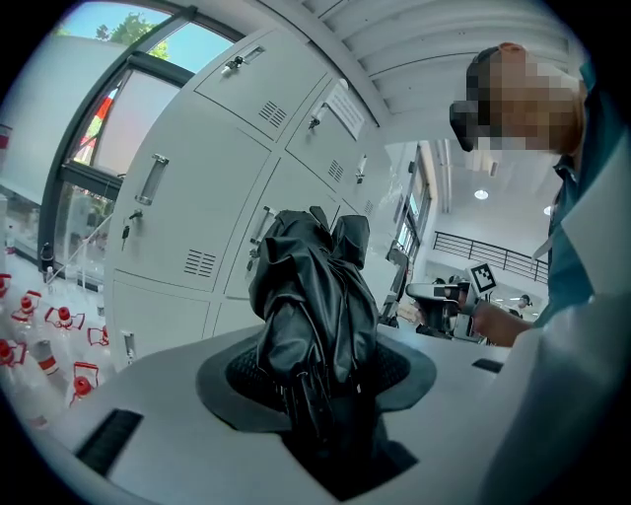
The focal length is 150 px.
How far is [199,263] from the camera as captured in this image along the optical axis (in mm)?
334

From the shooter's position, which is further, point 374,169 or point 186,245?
point 374,169

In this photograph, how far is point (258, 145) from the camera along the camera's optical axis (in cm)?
34.4

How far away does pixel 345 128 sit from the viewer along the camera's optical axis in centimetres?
51.7

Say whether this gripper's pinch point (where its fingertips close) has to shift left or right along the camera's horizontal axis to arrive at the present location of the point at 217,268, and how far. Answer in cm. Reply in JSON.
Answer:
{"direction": "left", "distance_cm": 27.9}

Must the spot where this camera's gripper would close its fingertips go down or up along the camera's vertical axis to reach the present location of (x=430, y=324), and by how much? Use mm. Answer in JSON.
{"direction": "down", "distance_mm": 103}

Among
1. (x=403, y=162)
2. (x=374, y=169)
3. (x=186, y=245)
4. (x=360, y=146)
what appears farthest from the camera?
(x=403, y=162)

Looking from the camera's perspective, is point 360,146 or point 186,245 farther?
point 360,146

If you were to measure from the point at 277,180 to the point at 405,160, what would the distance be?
2784mm

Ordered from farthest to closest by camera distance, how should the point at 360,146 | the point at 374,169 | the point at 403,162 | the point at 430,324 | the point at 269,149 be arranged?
the point at 403,162
the point at 374,169
the point at 360,146
the point at 269,149
the point at 430,324

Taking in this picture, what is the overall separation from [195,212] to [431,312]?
579 mm

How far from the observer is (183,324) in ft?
1.10

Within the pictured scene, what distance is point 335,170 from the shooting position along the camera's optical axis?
54.3cm

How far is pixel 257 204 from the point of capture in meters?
0.40

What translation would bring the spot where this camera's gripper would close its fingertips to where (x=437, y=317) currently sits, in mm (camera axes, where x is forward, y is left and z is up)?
(136, -248, -85)

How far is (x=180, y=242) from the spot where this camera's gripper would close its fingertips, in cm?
38.9

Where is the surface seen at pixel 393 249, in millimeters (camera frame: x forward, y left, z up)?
(2375, -1347, 36)

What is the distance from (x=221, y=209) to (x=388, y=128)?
208.3 cm

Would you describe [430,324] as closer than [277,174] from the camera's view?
Yes

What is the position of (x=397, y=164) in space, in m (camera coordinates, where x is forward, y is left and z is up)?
(1.940, -1.278, 1.346)

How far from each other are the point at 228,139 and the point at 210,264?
1.085ft

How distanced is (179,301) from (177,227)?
0.678ft

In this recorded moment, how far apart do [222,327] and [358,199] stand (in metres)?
0.78

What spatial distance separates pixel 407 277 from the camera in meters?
2.33

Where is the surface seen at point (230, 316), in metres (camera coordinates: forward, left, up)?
(0.434, 0.282, -0.216)

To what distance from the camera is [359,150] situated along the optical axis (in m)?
0.60

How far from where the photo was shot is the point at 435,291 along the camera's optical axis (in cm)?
24.0
